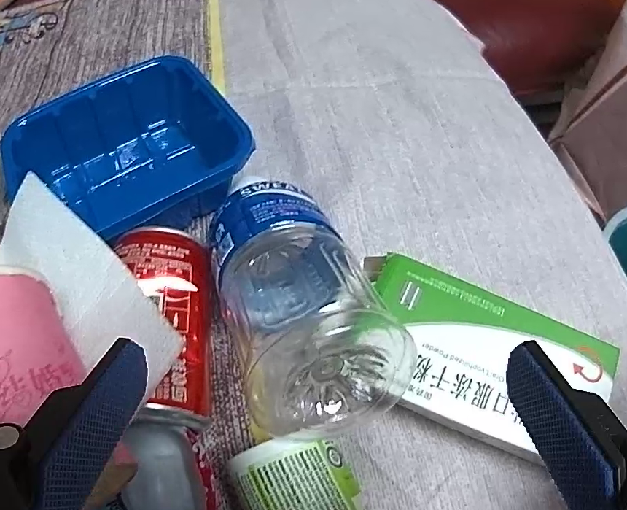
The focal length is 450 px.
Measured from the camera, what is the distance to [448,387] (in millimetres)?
197

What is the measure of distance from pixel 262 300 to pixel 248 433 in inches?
3.12

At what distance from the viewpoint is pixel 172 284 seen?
0.201m

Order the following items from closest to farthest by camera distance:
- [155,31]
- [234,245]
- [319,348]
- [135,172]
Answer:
[319,348]
[234,245]
[135,172]
[155,31]

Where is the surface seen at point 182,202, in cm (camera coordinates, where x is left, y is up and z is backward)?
(7.3, 2.9, -24.2)

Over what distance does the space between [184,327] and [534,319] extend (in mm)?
175

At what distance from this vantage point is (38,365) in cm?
12.9

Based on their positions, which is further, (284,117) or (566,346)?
(284,117)

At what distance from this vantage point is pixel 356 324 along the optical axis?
0.536ft

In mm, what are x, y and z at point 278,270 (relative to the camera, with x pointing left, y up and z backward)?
(14, -6, -181)

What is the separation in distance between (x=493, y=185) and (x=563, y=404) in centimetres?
25.3

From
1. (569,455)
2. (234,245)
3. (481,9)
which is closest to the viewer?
(569,455)

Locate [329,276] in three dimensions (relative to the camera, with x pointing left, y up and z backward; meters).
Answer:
(-0.006, -0.009, -0.177)

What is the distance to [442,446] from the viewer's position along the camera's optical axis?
212mm

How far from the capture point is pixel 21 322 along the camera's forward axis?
135 mm

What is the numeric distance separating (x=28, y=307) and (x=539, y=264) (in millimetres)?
287

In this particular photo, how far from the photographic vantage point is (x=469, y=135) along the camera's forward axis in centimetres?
32.7

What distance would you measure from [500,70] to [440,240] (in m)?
0.452

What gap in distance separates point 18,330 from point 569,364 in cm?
24.7

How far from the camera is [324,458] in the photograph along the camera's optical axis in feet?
0.558

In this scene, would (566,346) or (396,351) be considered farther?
(566,346)

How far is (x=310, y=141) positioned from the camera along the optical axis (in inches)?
12.29

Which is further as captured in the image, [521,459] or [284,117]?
[284,117]
